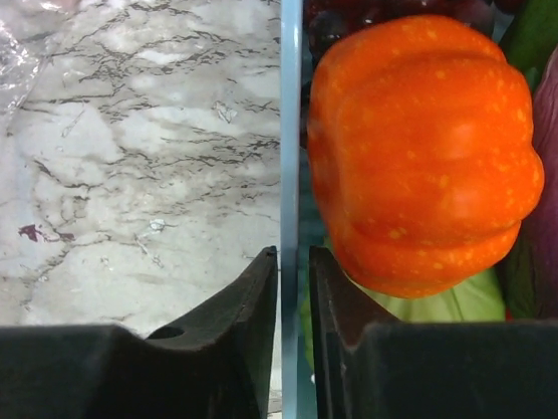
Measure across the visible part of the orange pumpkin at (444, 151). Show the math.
Physical size ≈ 6.3 cm
Edges: (312, 173), (531, 137)
Size in the image = √((531 - 312)² + (173 - 137)²) = 222 px
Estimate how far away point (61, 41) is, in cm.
17.2
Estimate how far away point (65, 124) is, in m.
0.18
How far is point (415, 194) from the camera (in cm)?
9.0
